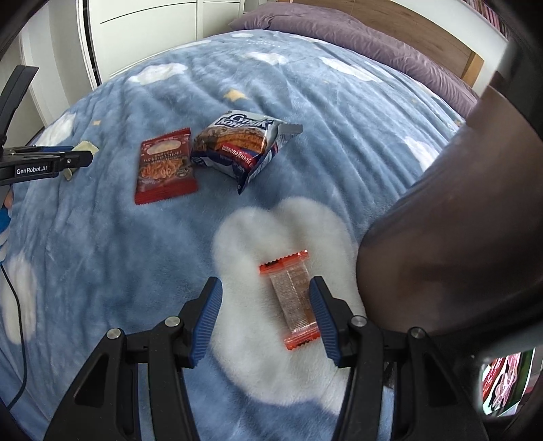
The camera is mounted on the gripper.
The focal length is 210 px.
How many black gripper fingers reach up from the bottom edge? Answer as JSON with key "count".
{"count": 2}
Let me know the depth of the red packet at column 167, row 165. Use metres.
0.168 meters
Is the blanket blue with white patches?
Yes, the blanket is blue with white patches.
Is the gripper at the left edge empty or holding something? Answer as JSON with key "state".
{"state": "holding something"}
